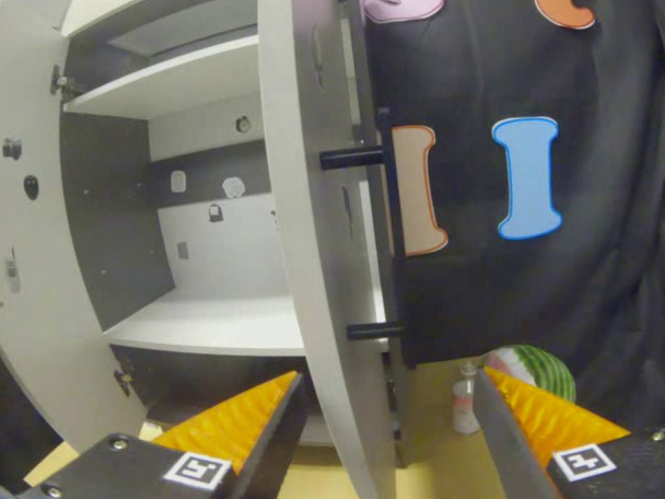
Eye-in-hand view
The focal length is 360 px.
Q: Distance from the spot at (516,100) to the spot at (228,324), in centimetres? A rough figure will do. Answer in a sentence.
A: The direct distance between the spot at (228,324) and the spot at (516,100) works out to 71 centimetres.
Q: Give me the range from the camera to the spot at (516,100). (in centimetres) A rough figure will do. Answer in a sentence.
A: The z-distance from the camera to the spot at (516,100) is 56 centimetres.
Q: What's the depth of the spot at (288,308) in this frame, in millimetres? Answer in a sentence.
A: In this image, the depth of the spot at (288,308) is roughly 584 millimetres.
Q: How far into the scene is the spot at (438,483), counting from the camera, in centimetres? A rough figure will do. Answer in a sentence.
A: In camera coordinates, the spot at (438,483) has a depth of 56 centimetres.
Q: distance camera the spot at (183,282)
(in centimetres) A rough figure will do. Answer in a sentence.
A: The distance between the lens and the spot at (183,282) is 73 centimetres.
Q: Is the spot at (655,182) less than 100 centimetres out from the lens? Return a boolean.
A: True
